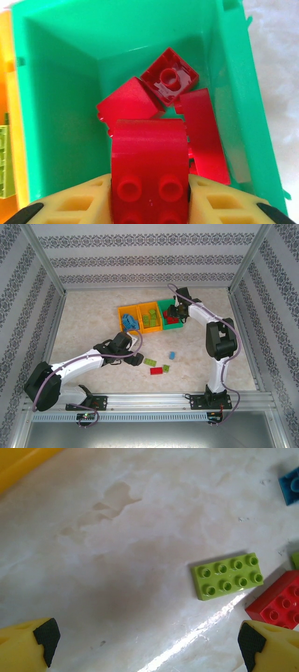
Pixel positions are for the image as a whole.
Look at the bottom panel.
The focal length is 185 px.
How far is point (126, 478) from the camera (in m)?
0.175
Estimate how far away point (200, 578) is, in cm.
16.4
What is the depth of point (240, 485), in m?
0.191
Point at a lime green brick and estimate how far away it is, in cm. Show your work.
Position in the image: (227, 575)
Edges: (193, 584), (259, 568)
Size in the image = √((259 - 193)² + (584 - 568)²) = 68 px
Actual size ≈ 6.6 cm
Distance = focal length × actual size / size in the image = 185 × 6.6 / 68 = 18.0 cm
